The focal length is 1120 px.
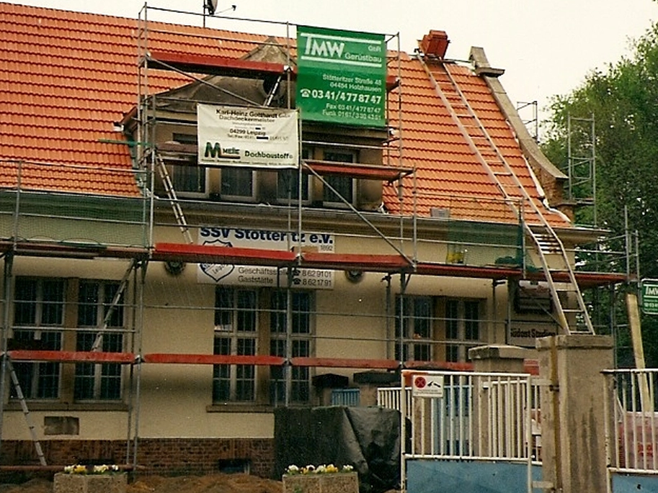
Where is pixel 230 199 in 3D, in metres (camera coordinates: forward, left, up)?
(23.60, 2.09, 0.99)

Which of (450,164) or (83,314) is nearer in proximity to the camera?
(83,314)

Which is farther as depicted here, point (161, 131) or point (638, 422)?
point (161, 131)

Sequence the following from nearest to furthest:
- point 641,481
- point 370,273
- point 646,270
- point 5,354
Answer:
1. point 641,481
2. point 5,354
3. point 370,273
4. point 646,270

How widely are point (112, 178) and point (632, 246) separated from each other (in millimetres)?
17192

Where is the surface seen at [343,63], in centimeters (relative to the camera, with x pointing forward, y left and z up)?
(2373, -30, 386)

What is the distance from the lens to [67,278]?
2189 cm

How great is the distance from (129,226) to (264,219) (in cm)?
296

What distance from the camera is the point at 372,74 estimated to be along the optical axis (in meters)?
24.0

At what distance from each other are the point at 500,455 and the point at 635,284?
1568 centimetres

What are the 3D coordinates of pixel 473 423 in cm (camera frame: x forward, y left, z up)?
(1646, -209, -258)

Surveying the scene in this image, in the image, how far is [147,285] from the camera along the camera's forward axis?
22.3m

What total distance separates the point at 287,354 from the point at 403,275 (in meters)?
3.13

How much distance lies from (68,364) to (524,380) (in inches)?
377

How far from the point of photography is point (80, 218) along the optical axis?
21.7 metres

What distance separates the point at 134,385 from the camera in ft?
71.9

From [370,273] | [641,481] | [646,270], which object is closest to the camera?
[641,481]

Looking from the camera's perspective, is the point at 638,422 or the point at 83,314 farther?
the point at 83,314

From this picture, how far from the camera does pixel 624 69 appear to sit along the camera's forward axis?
51.3 m

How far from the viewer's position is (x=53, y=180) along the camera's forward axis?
22373 millimetres

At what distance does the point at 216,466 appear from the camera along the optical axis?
22.3 metres

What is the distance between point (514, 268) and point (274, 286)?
5128mm

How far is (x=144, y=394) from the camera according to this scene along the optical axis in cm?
2200
